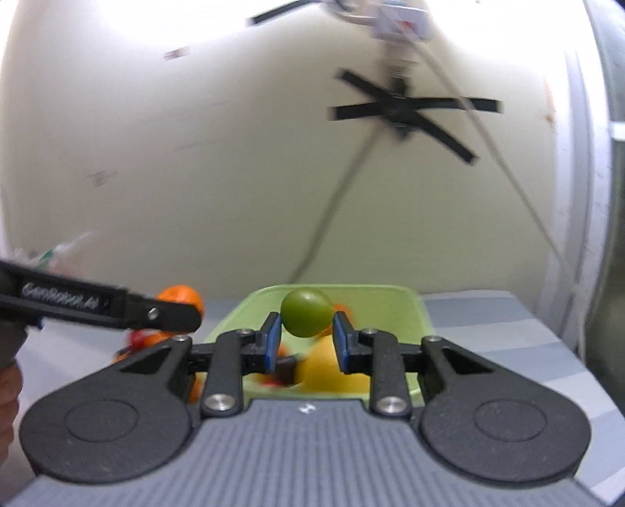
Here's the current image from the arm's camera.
What depth does the camera see pixel 356,36 at?
(A) 6 inches
(B) 1 inch
(C) 3 inches
(D) 12 inches
D
Which is farther out, pixel 357,368 or pixel 156,118?
(A) pixel 156,118
(B) pixel 357,368
A
Could you work out the distance between pixel 274,151 and pixel 230,178?
(A) 8 inches
(B) 3 inches
(C) 5 inches
(D) 13 inches
B
What's the z-distance of pixel 407,91 from the camera?
(A) 8 inches
(B) 12 inches
(C) 5 inches
B
